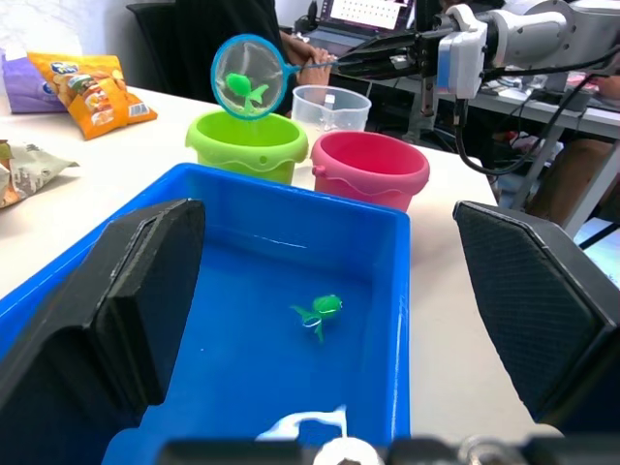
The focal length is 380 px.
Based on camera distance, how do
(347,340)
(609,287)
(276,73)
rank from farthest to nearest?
(276,73), (347,340), (609,287)

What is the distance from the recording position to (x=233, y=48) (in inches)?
13.56

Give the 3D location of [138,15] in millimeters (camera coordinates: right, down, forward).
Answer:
(-364, -464, 802)

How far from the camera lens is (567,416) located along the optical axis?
64mm

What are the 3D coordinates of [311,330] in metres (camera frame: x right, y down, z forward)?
(0.002, 0.068, 0.263)

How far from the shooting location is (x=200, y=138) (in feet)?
1.102

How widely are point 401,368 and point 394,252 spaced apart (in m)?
0.088

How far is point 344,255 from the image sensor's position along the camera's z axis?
1.019ft

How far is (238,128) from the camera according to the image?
16.24 inches

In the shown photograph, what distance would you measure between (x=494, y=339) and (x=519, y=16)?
37.4 cm

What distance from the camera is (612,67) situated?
35.4 centimetres

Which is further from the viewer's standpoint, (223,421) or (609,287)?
(223,421)

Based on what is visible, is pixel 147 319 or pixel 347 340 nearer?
pixel 147 319

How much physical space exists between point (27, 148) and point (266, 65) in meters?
0.258

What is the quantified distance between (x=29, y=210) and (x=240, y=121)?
22.9 cm

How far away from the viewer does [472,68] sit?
33.1 cm

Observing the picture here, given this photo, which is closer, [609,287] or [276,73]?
[609,287]

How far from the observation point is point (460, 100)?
0.348 meters

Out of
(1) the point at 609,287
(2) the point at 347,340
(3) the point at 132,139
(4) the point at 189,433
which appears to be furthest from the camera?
(3) the point at 132,139

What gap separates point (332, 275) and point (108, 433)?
26.2 centimetres

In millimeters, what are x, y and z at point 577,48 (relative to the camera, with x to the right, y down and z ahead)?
(251, -170, 345)

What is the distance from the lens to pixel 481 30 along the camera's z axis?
32.8cm

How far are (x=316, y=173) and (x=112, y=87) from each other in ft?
1.279
